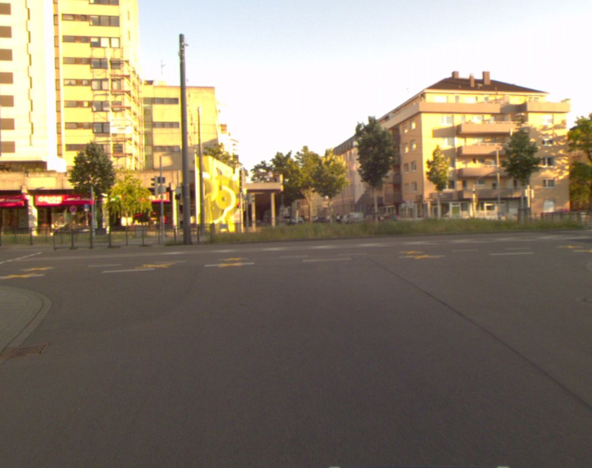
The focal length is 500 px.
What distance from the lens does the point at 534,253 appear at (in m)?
16.4

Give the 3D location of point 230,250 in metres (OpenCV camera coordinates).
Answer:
(-2.58, 0.65, 21.20)

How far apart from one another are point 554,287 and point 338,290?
4394mm

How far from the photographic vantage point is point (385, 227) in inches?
1024

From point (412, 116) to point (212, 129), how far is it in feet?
97.3

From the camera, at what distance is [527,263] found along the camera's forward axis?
13642 mm

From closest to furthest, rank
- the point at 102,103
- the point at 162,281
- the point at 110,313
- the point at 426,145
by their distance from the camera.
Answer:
the point at 110,313
the point at 162,281
the point at 426,145
the point at 102,103

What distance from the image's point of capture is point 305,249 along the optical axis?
20.2m

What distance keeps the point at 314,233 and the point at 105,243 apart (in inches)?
444

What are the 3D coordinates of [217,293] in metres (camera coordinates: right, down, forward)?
(-1.57, 1.23, 10.67)

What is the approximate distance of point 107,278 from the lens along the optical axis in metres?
14.1

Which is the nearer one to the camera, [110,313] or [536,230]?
[110,313]

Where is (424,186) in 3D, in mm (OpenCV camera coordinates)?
(16452, -6046, 61445)

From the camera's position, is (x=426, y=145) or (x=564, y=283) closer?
(x=564, y=283)

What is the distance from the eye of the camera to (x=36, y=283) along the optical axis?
1387 centimetres

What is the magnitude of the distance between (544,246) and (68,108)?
62.4 m

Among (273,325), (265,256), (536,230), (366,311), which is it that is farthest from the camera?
(536,230)

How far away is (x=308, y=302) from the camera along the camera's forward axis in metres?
9.00

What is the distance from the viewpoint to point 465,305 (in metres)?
8.18

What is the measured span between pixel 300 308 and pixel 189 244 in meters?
15.9

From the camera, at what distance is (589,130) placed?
61.4 meters

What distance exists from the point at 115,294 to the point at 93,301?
30.0 inches

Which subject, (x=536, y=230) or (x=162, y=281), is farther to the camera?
(x=536, y=230)
